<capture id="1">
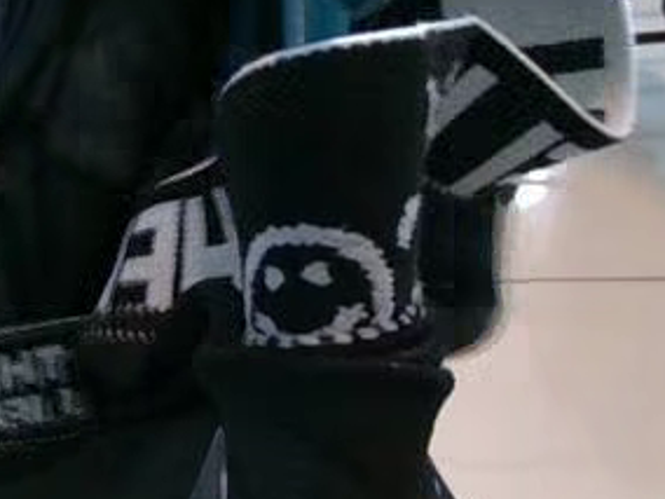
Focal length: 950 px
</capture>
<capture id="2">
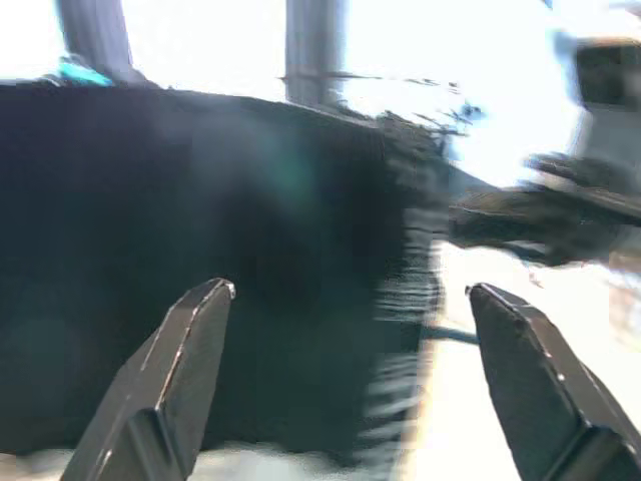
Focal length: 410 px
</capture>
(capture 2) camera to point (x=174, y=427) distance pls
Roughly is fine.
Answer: about 3 inches
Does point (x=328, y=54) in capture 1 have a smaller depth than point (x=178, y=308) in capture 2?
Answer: yes
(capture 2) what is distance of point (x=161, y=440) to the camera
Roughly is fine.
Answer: about 3 inches
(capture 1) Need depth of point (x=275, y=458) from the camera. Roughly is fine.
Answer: about 3 inches
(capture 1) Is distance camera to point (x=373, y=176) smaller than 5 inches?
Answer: yes
